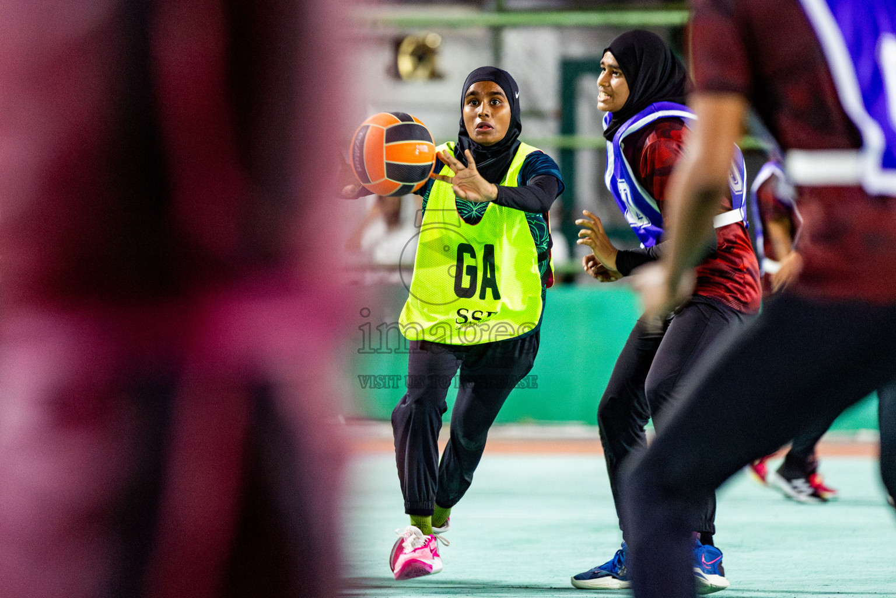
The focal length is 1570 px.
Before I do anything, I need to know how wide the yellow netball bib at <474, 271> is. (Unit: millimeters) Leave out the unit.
386
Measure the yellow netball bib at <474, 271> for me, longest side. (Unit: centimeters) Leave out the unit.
64
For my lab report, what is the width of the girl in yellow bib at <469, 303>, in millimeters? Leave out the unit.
403
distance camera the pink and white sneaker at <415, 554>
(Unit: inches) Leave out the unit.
184
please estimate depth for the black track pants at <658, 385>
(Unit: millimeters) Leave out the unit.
4369
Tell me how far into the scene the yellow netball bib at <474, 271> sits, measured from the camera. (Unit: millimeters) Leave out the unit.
4821
